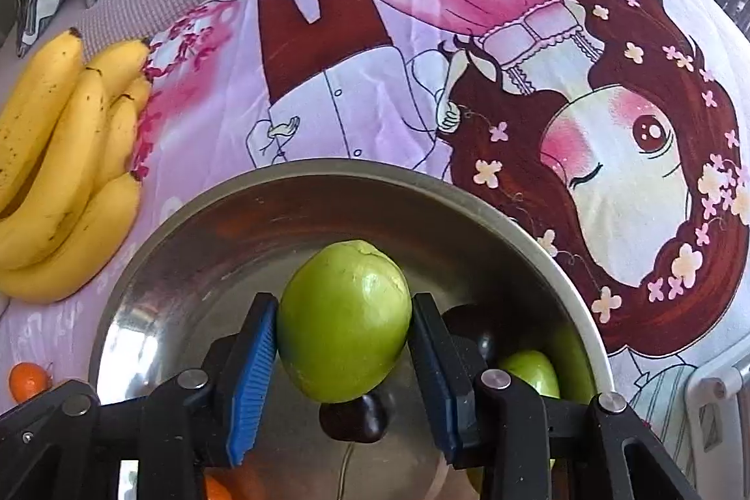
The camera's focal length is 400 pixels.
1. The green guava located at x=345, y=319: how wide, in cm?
3.9cm.
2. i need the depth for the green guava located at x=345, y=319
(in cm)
10.0cm.
